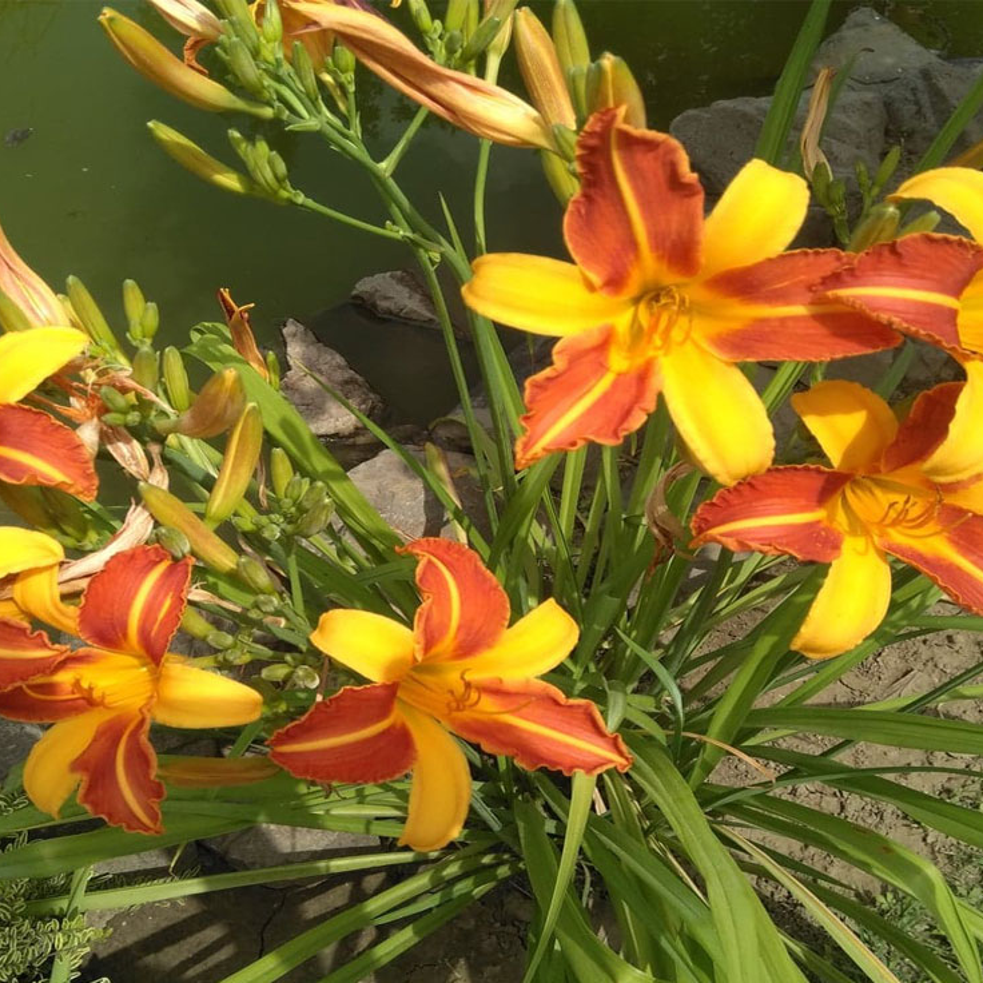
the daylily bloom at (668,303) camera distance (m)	0.334
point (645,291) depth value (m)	0.337
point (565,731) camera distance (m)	0.345
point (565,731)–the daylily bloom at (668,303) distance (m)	0.136
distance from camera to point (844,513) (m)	0.353
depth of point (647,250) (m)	0.322
